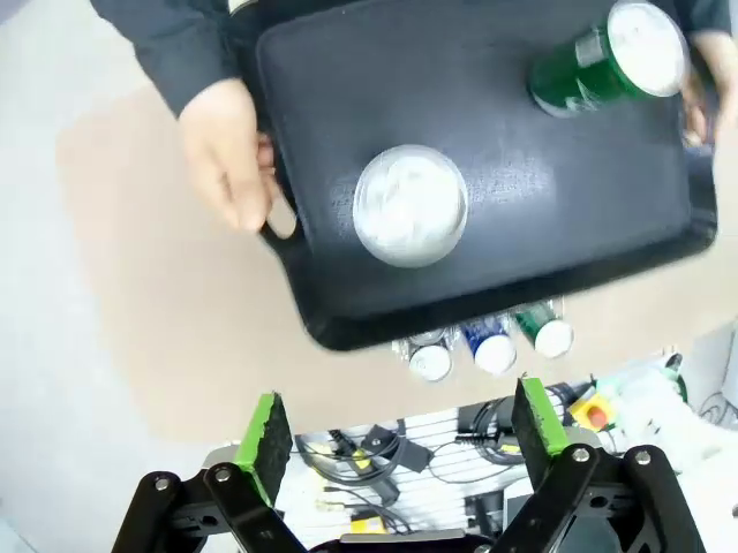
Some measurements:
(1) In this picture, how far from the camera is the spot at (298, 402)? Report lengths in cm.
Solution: Somewhere near 64.8 centimetres.
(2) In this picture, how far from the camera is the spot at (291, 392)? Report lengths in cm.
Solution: 64.3 centimetres or so.
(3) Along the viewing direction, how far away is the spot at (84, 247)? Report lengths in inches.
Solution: 23.0 inches from the camera.
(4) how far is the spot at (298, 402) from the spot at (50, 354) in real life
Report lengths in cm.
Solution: Around 155.0 centimetres, point to point.
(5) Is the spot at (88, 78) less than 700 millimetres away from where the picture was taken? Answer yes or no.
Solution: No.
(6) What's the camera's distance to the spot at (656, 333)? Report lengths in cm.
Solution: The spot at (656, 333) sits about 60.2 centimetres away.
